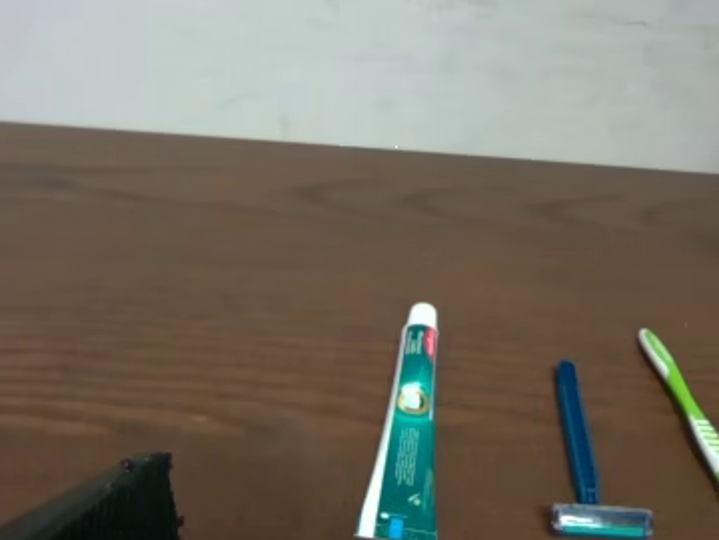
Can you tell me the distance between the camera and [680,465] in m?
0.305

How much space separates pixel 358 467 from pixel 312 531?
38 millimetres

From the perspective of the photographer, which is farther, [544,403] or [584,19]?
[584,19]

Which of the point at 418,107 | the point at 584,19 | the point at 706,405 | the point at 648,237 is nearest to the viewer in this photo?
the point at 706,405

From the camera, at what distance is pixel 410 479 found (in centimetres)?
29.0

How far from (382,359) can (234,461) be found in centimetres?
9.8

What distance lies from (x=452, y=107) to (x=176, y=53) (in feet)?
0.783

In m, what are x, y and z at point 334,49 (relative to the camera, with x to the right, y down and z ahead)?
(-0.020, -0.189, 0.561)

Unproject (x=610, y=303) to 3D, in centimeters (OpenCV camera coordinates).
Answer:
(16.9, 2.3, 41.9)

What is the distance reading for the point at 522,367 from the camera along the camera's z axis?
366 mm

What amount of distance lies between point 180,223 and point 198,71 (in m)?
0.166

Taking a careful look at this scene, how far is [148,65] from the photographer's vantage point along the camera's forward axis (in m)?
0.581

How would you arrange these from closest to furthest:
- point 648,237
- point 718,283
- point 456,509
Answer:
point 456,509 < point 718,283 < point 648,237

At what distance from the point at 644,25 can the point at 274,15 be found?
31.6cm

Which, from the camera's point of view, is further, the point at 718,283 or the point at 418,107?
the point at 418,107

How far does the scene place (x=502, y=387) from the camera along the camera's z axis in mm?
352

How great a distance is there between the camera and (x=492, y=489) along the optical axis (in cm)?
29.6

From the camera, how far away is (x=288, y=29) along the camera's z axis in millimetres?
555

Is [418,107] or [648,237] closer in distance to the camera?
[648,237]

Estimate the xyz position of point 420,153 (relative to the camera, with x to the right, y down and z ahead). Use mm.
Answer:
(59, -110, 610)

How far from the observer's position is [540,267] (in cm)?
45.5

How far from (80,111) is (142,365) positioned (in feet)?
1.098

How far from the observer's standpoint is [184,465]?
0.310 m
